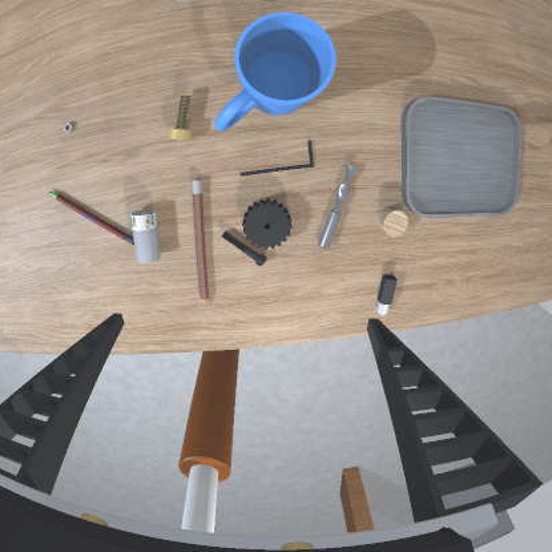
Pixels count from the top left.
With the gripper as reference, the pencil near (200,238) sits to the left.
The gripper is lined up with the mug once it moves 0.6 inches right and 4.4 inches up.
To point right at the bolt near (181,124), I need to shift 3.0 inches left and 2.3 inches up.
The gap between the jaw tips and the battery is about 8.8 inches.
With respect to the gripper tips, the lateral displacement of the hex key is 0.8 inches right.
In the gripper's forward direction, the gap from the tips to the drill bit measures 8.3 inches.
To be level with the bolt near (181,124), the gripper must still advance 8.2 inches.
